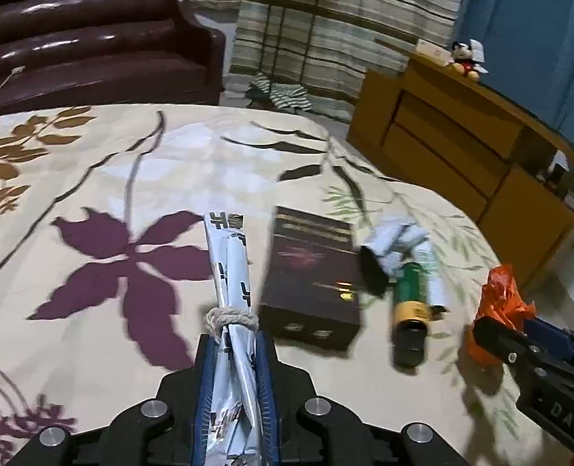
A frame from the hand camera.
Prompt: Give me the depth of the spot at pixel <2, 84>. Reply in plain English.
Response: 1031 mm from the camera.

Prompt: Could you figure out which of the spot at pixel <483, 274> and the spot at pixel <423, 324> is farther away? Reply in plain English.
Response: The spot at pixel <483, 274> is further away.

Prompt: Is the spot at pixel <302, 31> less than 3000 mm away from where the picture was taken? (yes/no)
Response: yes

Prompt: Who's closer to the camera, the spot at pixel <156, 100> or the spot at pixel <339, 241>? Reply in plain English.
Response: The spot at pixel <339, 241> sits closer.

